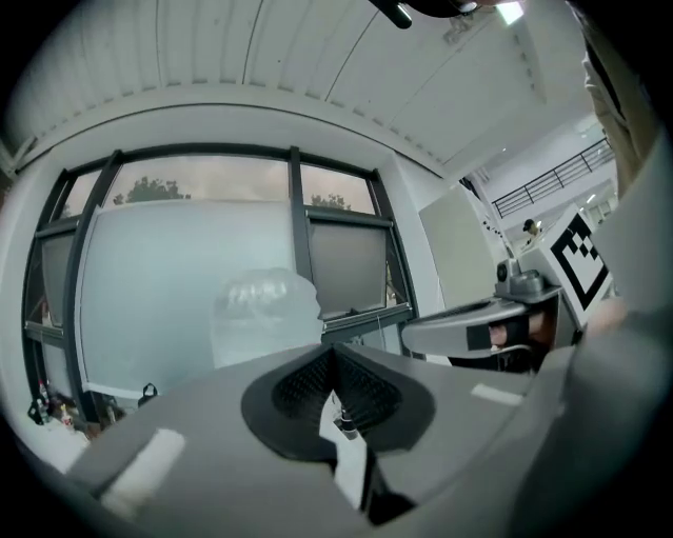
What's the depth to pixel x=235, y=241? Measure in feet.

around 2.9 ft

From this vantage point, how far off is pixel x=410, y=216? Measure in feet.

around 4.3 ft

Estimate depth: pixel x=421, y=172. Measure in feet.

around 5.5 ft

